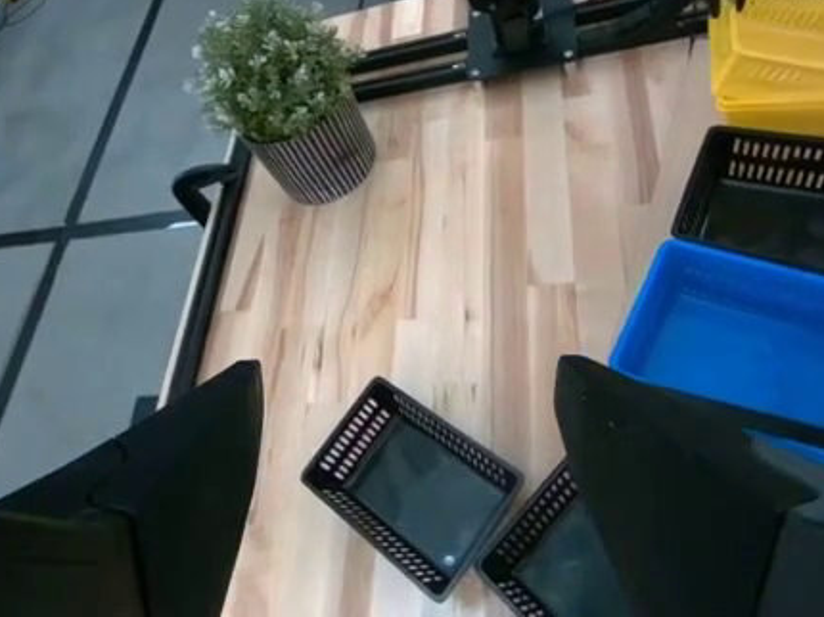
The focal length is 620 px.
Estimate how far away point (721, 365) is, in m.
0.454
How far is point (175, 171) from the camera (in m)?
2.268
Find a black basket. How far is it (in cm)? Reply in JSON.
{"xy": [405, 476], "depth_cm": 55.4}
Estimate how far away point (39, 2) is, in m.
3.510
